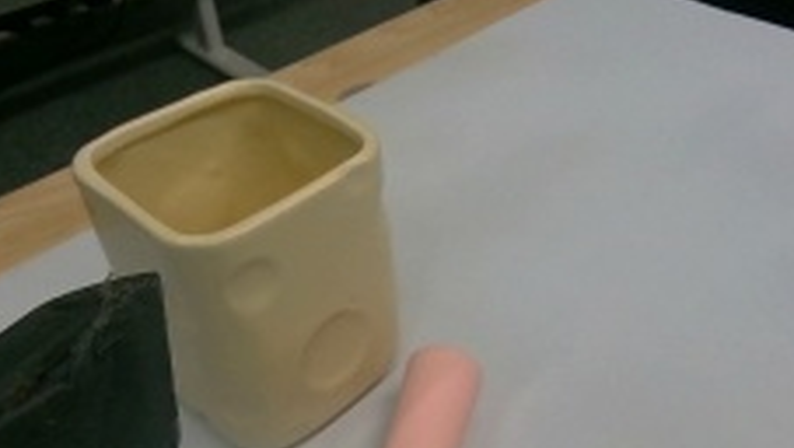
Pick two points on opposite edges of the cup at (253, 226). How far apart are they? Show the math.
Real span ≈ 13.0 cm
Opposite edges: (189, 97), (345, 410)
Span in the image = sqrt((345 - 189)^2 + (410 - 97)^2) = 350 px
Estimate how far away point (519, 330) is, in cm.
34.2
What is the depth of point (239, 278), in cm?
22.8
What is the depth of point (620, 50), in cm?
54.3
